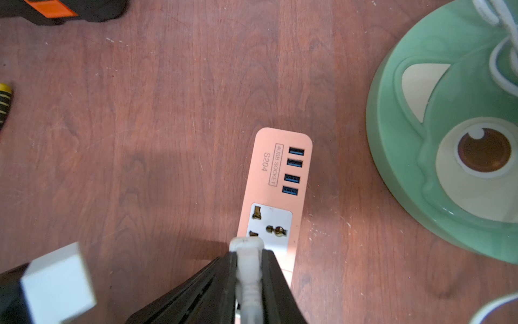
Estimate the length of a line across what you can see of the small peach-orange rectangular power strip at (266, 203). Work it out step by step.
Actual size ≈ 5.9 cm
Edges: (243, 200), (302, 209)
Size in the image = √((302 - 243)² + (209 - 200)²) = 60 px
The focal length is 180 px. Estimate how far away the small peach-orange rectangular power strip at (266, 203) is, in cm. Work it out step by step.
Depth = focal length × actual size / size in the image = 180 × 5.9 / 60 = 17.7 cm
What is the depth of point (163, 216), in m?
0.193
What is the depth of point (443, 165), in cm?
14.5
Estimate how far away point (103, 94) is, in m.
0.223
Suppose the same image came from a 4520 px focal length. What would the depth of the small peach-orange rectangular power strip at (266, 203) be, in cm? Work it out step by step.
Depth = focal length × actual size / size in the image = 4520 × 5.9 / 60 = 444.5 cm
